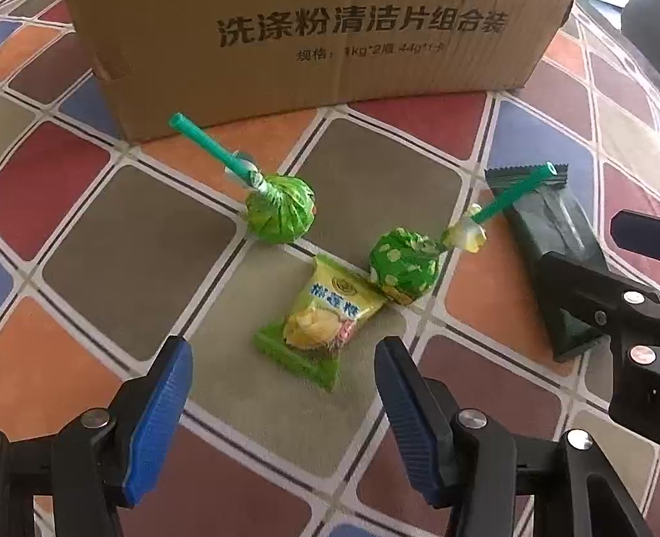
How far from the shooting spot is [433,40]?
0.491 ft

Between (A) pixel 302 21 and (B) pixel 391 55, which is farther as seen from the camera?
(B) pixel 391 55

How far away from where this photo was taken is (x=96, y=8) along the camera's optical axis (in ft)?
0.291

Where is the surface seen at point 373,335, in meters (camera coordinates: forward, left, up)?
(0.138, -0.016, -0.024)

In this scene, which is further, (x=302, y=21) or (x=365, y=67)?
(x=365, y=67)

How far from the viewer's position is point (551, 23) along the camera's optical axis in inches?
5.84

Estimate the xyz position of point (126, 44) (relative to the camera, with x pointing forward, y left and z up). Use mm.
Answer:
(107, 70, 79)

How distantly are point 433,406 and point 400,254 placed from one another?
0.183 ft

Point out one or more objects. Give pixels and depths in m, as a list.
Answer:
- dark green flat packet (554, 222): 0.152 m
- small yellow-green snack packet (319, 320): 0.123 m

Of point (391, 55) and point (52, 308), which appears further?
point (391, 55)

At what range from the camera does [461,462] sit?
71 mm

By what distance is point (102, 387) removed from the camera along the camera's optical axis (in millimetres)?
119

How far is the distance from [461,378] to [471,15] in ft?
0.497

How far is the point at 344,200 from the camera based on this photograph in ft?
0.520

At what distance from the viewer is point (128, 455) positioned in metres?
0.064

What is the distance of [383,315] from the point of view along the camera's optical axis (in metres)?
0.140

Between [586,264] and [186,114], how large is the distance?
6.65 inches

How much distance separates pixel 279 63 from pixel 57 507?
0.161 m
